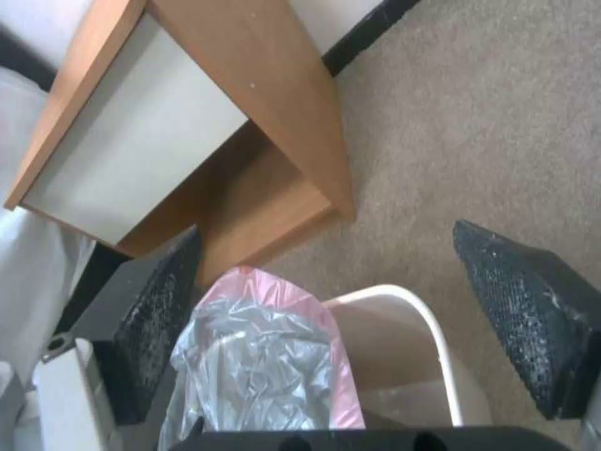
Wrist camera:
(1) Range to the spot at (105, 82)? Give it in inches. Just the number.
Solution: 14.1
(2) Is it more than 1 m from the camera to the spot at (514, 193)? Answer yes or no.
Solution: no
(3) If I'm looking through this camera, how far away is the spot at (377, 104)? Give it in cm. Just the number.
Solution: 66.5
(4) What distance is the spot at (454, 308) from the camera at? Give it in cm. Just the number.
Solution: 46.3
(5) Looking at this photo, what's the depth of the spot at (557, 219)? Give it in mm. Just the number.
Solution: 414
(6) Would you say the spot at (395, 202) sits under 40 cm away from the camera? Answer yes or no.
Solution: no
